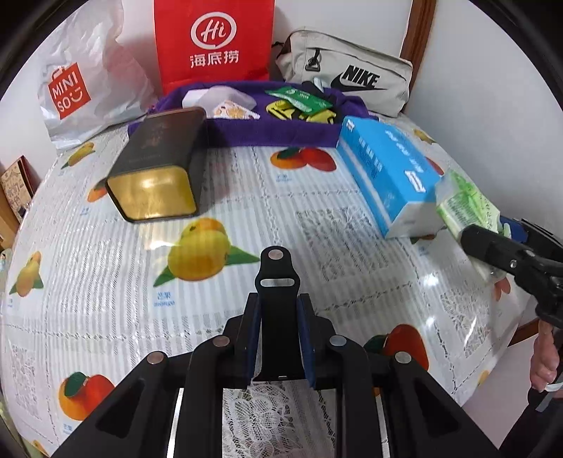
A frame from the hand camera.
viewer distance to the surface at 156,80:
30.6 cm
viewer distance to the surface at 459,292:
17.0 cm
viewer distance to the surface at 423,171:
17.7 cm
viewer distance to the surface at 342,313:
15.4 cm
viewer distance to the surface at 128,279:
15.0 cm
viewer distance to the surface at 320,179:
23.8 cm
